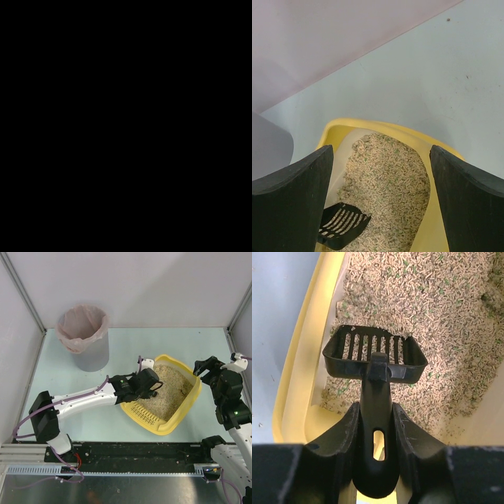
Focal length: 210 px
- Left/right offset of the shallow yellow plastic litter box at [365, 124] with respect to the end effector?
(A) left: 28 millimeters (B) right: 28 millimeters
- A
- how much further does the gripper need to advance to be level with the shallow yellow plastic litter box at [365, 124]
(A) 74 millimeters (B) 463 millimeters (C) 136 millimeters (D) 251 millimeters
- C
